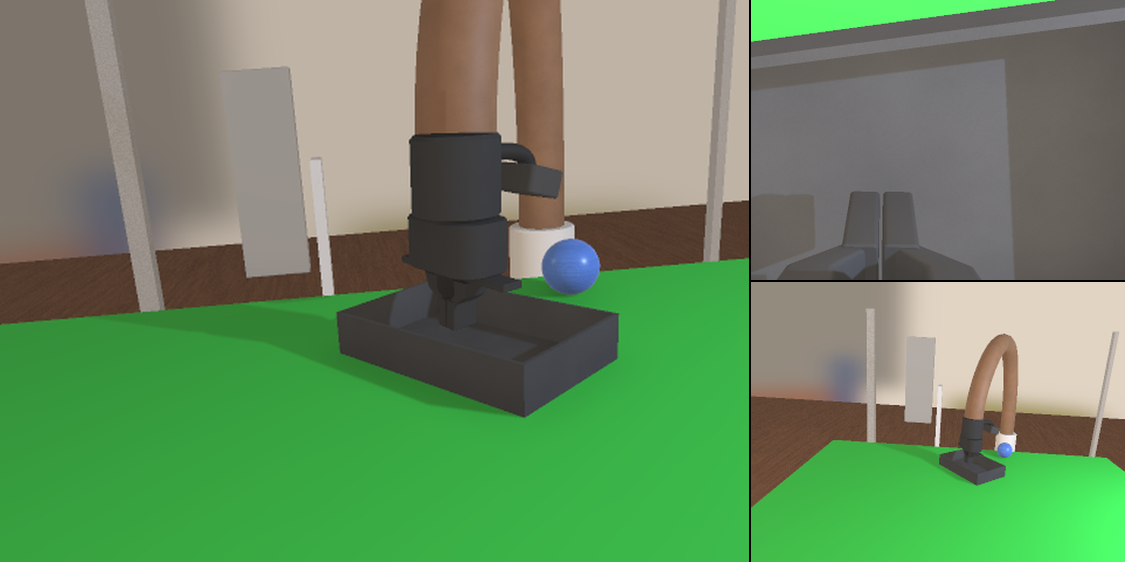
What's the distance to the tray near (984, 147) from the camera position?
132 millimetres
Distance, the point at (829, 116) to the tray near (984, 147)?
57 millimetres
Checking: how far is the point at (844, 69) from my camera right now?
113 millimetres
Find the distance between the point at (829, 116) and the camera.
119 millimetres
